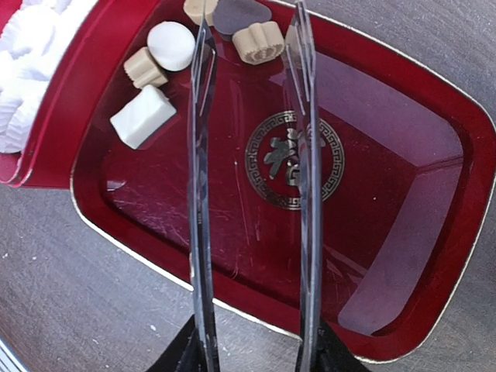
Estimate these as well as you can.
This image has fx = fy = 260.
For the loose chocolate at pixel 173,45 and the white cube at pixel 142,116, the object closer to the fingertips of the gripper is the white cube.
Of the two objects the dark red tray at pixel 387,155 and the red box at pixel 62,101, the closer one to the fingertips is the dark red tray.
